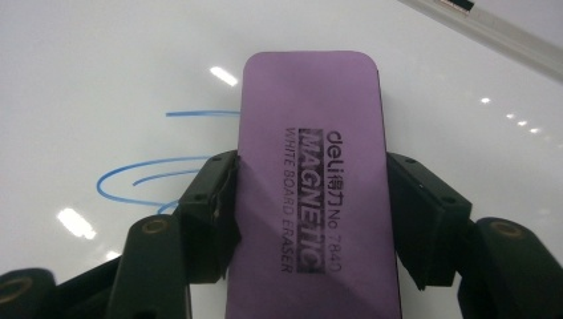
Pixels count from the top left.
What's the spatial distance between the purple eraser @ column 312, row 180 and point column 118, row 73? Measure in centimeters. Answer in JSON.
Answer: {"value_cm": 11.7}
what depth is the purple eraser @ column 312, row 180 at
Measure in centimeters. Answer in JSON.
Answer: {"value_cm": 8.4}
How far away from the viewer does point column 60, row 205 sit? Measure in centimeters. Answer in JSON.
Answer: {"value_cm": 12.2}
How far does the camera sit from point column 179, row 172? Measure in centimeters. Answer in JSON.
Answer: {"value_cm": 12.6}
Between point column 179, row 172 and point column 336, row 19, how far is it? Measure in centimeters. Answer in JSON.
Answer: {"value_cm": 11.0}
